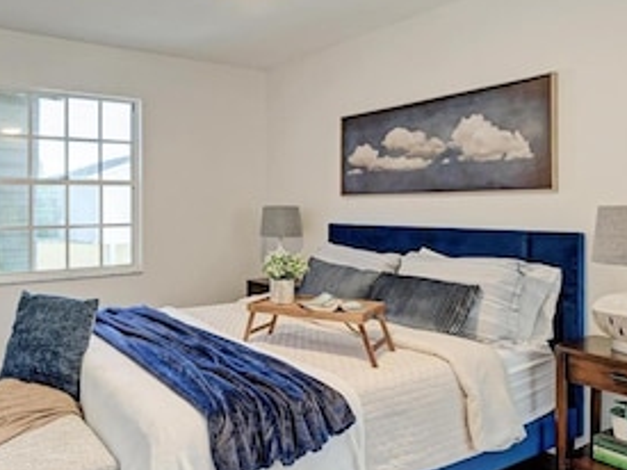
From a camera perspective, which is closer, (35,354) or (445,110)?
(35,354)

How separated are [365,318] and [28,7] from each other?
2.59m

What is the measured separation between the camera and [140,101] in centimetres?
399

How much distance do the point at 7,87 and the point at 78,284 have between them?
147cm

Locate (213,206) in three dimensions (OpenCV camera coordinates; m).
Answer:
(-0.88, -0.25, 4.51)

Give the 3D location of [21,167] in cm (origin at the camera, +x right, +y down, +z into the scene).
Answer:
(-206, -47, 348)

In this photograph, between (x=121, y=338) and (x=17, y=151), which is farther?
(x=17, y=151)

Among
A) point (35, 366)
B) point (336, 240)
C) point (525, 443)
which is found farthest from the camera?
point (336, 240)

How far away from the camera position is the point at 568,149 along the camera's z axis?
10.1 ft

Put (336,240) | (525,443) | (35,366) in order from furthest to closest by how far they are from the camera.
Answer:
(336,240) > (525,443) > (35,366)

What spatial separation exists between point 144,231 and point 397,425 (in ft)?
8.56

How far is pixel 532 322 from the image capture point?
9.54 feet

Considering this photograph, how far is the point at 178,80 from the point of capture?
13.8 ft

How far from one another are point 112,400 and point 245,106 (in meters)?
3.31

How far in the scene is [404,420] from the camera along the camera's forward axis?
2187 mm

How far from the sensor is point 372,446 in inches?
81.9

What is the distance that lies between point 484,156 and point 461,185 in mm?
216

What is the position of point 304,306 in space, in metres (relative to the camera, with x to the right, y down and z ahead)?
(-0.08, 0.32, 2.57)

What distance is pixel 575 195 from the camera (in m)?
3.09

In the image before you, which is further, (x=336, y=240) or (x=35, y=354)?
(x=336, y=240)

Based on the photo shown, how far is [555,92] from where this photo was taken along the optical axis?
3.09 meters

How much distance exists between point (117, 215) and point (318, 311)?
2.21 metres

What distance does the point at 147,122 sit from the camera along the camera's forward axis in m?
4.05
